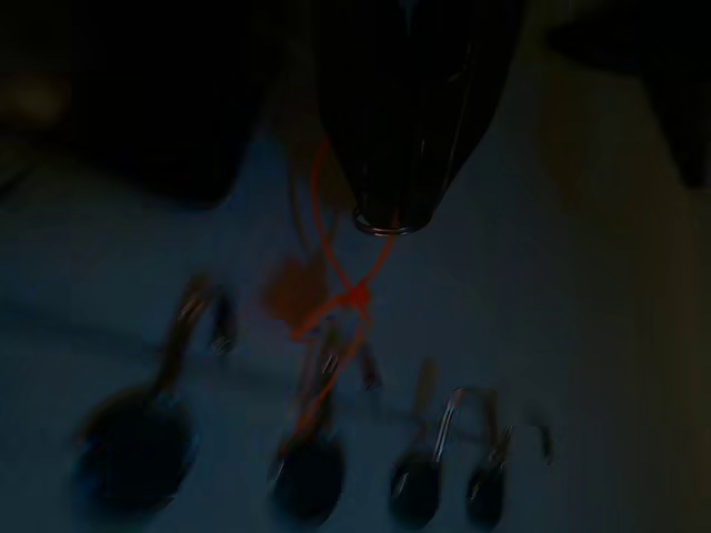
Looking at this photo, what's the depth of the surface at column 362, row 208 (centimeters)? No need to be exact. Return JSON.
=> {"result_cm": 9}
